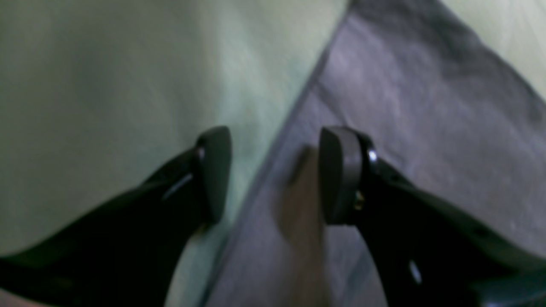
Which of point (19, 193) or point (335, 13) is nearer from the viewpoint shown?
point (19, 193)

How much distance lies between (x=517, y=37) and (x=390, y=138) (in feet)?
0.400

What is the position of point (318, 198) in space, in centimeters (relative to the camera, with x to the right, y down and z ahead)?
(2.2, 2.3, 12.3)

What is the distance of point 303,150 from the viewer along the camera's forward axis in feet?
0.418

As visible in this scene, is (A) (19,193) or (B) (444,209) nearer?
(B) (444,209)

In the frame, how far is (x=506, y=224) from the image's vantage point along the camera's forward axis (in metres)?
0.140

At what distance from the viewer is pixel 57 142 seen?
0.365ft

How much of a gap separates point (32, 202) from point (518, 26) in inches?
12.10

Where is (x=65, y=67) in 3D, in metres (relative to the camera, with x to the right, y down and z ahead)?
(-0.108, -0.045, 0.116)

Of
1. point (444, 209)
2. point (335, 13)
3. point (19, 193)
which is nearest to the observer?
point (444, 209)

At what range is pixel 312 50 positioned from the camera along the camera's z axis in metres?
0.135

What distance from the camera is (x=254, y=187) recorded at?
0.121 meters

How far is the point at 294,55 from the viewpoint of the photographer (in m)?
0.133

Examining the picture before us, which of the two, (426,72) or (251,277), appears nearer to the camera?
(251,277)

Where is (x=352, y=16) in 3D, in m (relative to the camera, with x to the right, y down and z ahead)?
(0.046, -0.087, 0.143)

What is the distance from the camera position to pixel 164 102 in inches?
4.71

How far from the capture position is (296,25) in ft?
0.442

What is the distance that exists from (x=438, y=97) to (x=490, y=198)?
0.070m

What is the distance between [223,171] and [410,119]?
115 millimetres

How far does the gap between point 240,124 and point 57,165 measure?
9.0 cm

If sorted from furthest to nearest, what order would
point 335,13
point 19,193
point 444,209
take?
point 335,13 → point 19,193 → point 444,209

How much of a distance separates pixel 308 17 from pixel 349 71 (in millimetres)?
40

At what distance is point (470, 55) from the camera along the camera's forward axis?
0.148 m
